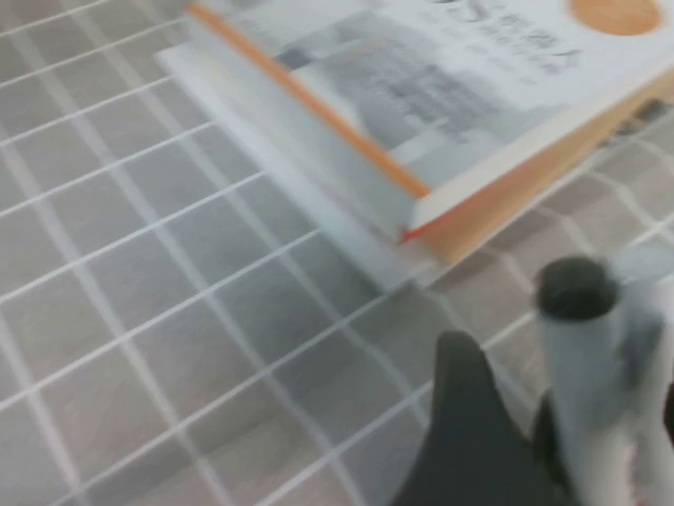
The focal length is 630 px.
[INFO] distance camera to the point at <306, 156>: 317 millimeters
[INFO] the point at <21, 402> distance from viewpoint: 250 millimeters
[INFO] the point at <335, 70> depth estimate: 313 millimeters
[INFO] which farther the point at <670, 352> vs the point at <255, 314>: the point at <255, 314>
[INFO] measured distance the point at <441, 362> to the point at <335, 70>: 239 millimeters
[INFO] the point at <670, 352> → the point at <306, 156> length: 229 millimeters
